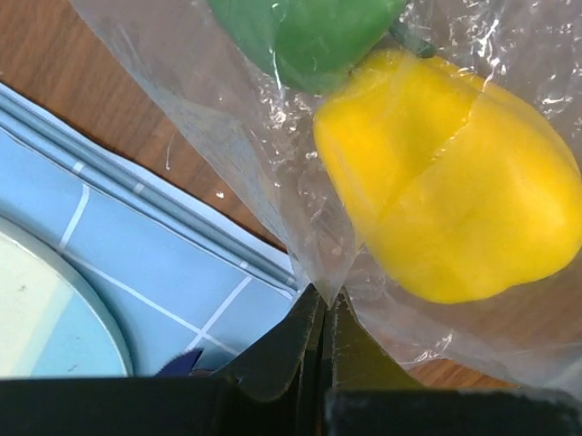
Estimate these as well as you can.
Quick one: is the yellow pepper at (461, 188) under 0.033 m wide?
no

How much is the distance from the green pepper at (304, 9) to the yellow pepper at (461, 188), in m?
From the green pepper at (304, 9) to the yellow pepper at (461, 188) it is 0.070 m.

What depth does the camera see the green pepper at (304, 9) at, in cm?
Looking through the camera, the green pepper at (304, 9) is about 12.7 cm away.

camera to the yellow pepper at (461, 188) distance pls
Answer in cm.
The yellow pepper at (461, 188) has a depth from the camera of 13.3 cm.

